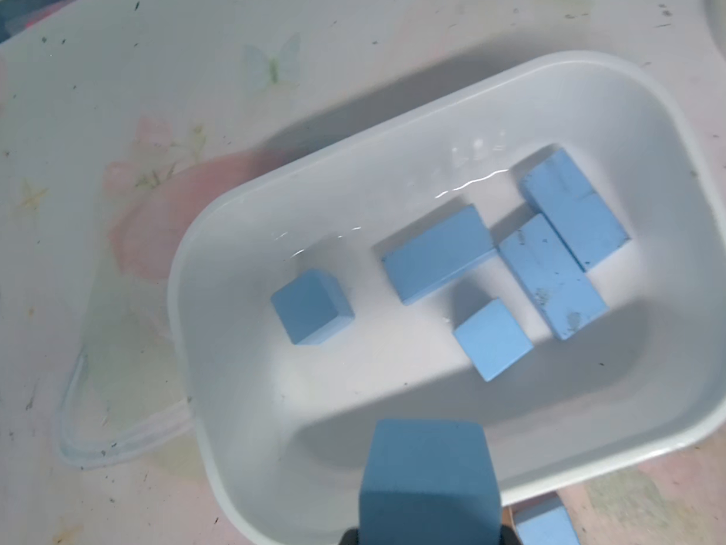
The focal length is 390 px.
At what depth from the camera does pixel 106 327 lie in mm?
298

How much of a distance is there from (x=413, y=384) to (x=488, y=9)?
22.2 centimetres

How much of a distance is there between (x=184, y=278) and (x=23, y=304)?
186 mm

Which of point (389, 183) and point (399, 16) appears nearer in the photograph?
point (389, 183)

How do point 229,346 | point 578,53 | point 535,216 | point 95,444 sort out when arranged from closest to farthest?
1. point 578,53
2. point 535,216
3. point 229,346
4. point 95,444

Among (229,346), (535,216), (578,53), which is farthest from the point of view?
(229,346)

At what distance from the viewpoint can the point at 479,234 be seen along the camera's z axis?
8.45 inches

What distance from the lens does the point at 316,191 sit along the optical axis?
216 millimetres

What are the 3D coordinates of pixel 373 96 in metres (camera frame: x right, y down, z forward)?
(0.009, -0.104, 0.264)

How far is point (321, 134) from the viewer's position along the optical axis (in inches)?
10.66

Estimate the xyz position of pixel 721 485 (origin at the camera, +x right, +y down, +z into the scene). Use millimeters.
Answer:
(190, 105, 174)

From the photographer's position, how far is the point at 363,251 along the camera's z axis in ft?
0.81

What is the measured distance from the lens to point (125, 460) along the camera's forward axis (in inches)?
11.02

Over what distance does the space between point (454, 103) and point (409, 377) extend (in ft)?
0.46

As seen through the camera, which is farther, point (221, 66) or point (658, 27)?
point (221, 66)

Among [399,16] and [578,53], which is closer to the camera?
[578,53]

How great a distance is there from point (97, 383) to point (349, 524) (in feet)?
0.67

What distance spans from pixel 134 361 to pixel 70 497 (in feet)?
0.31

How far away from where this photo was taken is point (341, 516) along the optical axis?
0.20 metres

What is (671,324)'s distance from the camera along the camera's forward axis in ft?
0.63

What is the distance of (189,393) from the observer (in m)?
0.20

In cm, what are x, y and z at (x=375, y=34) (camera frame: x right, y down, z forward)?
(1.1, -14.2, 27.0)

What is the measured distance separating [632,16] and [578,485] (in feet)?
0.84
